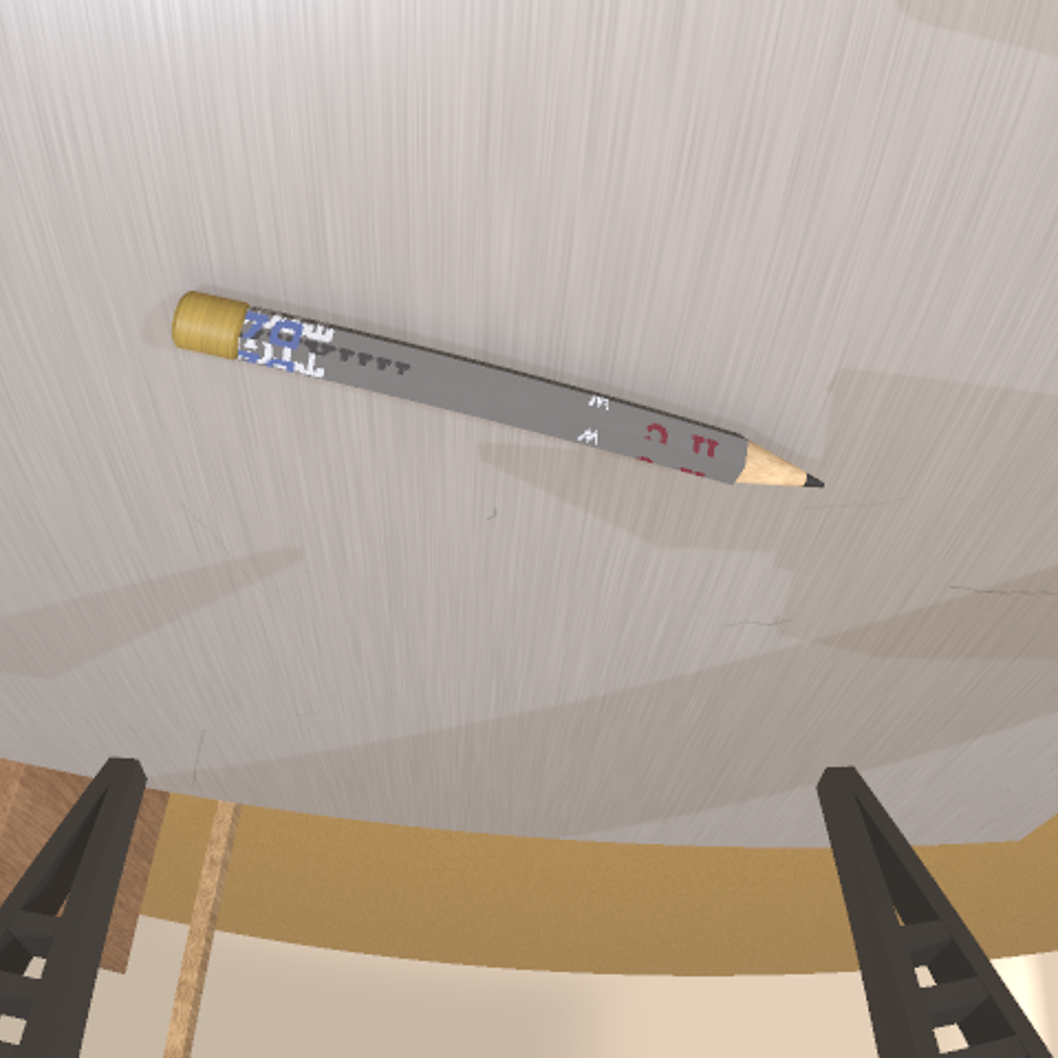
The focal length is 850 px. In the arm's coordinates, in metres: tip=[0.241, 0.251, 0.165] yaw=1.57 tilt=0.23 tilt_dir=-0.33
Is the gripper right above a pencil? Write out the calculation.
Pencil: pixel (474, 389)
Spot straight below the gripper: (521, 351)
Offset right in the picture ≈ -0.007 m
Offset up in the picture ≈ -0.002 m
Picture right, in the arm's axes = (cos(yaw), sin(yaw)) = (cos(1.57), sin(1.57)) = (0.001, 1.000)
Picture up, in the arm's axes = (-sin(yaw), cos(yaw)) = (-1.000, 0.001)
Move = offset right * picture right + offset up * picture up = -0.007 * (0.001, 1.000) + (-0.002) * (-1.000, 0.001) = (0.002, -0.007) m
Target = tip + move = (0.241, 0.251) + (0.002, -0.007) = (0.243, 0.244) m
Length of the move = sqrt(0.002^2 + (-0.007)^2) = 0.007 m
Lined up (within 0.02 m)? 0.007 < 0.02, so yes
